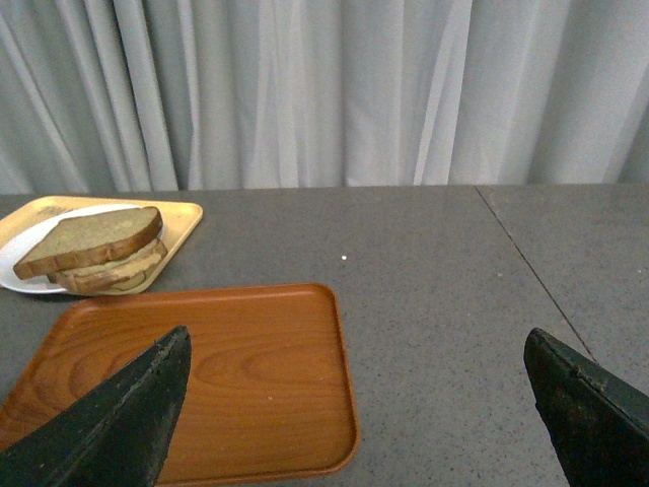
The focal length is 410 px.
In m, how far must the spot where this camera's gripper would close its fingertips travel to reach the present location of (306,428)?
0.267

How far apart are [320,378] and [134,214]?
0.315 m

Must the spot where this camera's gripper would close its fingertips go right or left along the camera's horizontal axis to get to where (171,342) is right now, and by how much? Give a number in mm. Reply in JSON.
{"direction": "left", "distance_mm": 42}

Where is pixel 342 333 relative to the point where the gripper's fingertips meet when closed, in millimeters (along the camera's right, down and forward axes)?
(10, 65, 317)

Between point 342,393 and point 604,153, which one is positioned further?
point 604,153

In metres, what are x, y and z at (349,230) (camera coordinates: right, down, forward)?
(0.036, -0.026, 0.602)

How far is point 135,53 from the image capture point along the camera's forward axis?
0.585m

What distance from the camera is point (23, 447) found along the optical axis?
0.201 ft

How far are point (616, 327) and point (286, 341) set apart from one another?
35.3cm

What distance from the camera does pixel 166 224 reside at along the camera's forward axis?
618mm

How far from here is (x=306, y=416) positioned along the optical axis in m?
0.343

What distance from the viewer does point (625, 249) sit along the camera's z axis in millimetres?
555

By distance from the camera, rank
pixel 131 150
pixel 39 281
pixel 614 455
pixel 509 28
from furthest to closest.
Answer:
pixel 131 150 > pixel 509 28 > pixel 39 281 > pixel 614 455

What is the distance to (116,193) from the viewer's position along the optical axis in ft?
2.363

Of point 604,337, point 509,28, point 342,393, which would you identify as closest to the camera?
point 342,393

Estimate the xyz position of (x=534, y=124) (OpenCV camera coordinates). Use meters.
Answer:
(0.356, -0.210, 0.679)

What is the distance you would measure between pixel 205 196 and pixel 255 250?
0.205 meters

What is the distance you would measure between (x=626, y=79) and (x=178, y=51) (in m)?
0.671

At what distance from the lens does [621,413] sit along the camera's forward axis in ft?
0.230

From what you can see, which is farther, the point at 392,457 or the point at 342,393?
the point at 342,393

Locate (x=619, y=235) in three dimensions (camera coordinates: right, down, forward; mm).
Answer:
(429, -18, 583)

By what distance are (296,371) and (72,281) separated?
266 millimetres

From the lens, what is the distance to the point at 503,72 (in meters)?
0.591

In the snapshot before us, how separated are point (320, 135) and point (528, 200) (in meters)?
0.370

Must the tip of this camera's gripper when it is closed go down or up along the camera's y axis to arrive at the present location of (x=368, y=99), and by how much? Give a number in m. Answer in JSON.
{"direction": "up", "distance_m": 0.248}

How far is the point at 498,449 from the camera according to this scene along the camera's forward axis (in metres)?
0.319

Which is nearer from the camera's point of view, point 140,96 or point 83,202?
point 140,96
